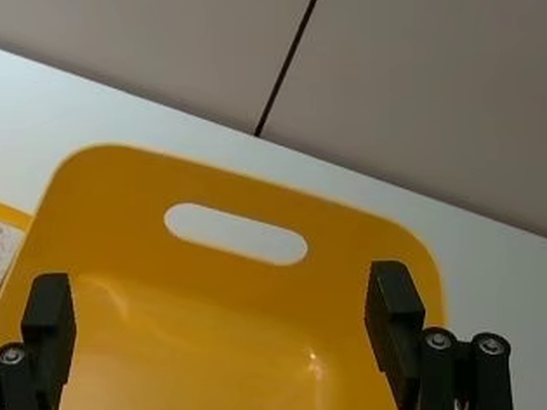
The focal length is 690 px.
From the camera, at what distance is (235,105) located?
1.665 feet

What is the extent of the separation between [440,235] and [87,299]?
0.869 feet

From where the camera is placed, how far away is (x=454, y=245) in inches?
20.36

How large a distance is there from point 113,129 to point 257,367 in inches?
7.81

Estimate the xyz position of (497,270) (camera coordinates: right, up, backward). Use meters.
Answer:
(0.162, -0.048, -0.518)

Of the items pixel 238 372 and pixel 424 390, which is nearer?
pixel 424 390

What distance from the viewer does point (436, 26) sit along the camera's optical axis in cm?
43.1

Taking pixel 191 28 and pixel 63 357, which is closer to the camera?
pixel 63 357

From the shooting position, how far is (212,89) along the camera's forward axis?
19.70 inches

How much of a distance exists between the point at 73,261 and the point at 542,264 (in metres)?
0.348

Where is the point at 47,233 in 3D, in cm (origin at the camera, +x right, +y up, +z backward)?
(-11.0, -1.4, -32.3)

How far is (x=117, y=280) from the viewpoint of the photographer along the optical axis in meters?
0.399

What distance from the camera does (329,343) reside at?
0.417m

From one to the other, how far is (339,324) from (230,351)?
0.219ft

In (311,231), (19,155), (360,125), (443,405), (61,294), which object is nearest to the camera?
(443,405)

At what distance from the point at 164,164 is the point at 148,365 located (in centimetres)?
12.6

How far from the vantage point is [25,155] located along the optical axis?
1.459ft

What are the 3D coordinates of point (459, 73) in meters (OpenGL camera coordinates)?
(0.116, 0.083, -0.451)

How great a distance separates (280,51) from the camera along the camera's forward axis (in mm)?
465

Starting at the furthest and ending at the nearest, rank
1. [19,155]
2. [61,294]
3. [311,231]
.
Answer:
[19,155]
[311,231]
[61,294]

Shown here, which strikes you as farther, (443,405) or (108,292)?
(108,292)

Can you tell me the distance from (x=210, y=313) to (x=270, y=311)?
3.6 centimetres

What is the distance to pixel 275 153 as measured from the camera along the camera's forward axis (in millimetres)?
517
